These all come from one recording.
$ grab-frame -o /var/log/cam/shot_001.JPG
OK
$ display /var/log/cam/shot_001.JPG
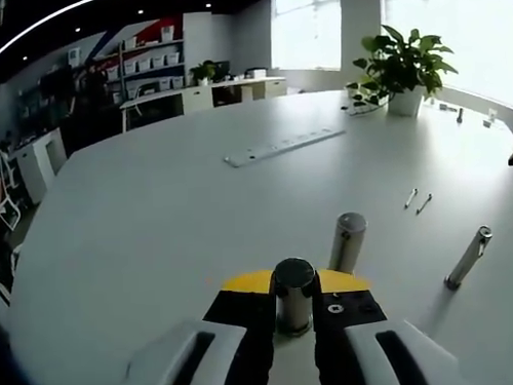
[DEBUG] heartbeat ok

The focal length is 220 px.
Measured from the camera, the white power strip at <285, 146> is 41.9 cm away.
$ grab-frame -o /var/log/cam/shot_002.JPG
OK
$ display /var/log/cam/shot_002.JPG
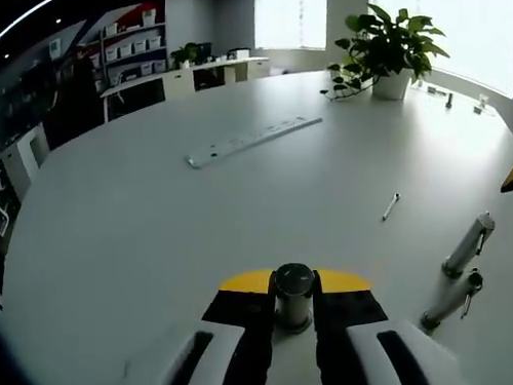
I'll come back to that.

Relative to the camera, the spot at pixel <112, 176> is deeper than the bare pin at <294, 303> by 22.4 cm.
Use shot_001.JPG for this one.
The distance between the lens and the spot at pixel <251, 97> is 326.5 cm.
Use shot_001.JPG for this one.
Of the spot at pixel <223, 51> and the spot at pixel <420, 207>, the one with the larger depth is the spot at pixel <223, 51>.
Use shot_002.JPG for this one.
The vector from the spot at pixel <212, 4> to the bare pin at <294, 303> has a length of 588.5 cm.
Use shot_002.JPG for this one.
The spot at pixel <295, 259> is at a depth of 17.9 cm.
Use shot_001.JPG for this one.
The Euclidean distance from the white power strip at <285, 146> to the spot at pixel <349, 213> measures 30.6 cm.
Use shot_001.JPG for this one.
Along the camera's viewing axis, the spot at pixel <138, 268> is 18.6 cm out.
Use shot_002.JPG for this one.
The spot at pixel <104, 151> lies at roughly 42.1 cm from the camera.
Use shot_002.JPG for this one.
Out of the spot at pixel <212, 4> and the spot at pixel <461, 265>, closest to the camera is the spot at pixel <461, 265>.
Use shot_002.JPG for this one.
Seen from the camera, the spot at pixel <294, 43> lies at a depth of 279.1 cm.
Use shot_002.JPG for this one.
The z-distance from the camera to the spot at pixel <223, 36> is 407.0 cm.
